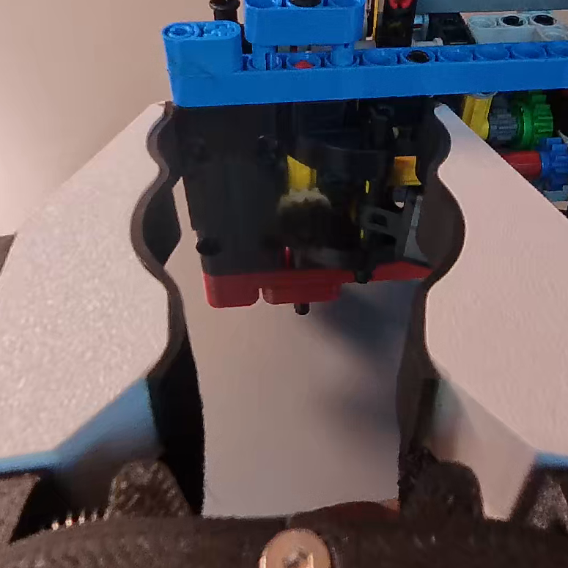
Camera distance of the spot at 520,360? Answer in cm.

7.5

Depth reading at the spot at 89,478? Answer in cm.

7.1

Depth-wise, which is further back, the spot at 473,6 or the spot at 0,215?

spot at 0,215

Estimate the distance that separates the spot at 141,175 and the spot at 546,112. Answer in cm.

10.2

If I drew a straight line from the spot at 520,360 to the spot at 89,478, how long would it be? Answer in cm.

5.2

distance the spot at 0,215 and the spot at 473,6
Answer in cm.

18.9

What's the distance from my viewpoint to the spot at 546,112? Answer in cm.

14.1

